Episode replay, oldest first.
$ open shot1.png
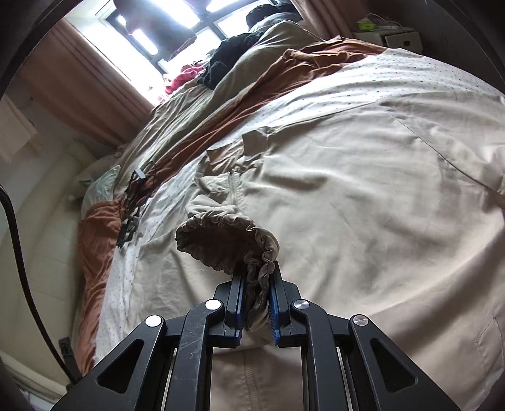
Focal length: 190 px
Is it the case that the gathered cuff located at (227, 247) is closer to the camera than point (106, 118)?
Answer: Yes
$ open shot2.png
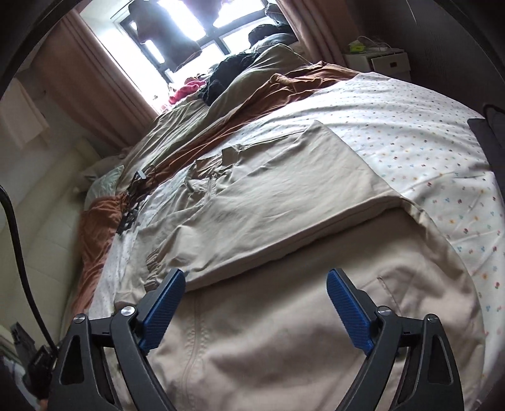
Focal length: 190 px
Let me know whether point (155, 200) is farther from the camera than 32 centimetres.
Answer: Yes
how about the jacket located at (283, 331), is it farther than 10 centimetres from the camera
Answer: Yes
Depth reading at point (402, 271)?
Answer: The depth is 15.7 centimetres.
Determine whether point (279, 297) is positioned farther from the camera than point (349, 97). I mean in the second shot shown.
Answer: No
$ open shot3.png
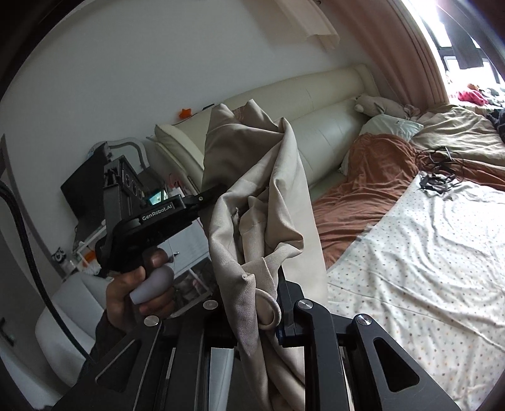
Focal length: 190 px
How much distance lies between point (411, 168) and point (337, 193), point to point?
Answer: About 43.4 centimetres apart.
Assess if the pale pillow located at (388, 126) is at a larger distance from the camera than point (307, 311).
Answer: Yes
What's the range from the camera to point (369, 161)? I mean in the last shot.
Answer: Its depth is about 87.5 centimetres.
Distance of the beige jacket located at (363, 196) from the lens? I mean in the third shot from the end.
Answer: I'd estimate 19.8 centimetres.
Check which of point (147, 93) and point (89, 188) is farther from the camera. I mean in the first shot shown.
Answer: Point (147, 93).
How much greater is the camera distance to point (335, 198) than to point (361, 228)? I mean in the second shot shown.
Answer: Close to 5.0 centimetres.
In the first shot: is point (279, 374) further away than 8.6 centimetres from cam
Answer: Yes
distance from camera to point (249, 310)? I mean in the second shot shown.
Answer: The camera is 22.0 centimetres from point (249, 310).
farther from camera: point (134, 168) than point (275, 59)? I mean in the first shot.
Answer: Yes
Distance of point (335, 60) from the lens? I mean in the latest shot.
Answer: The camera is 118.1 centimetres from point (335, 60).
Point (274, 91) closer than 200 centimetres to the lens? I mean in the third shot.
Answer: Yes
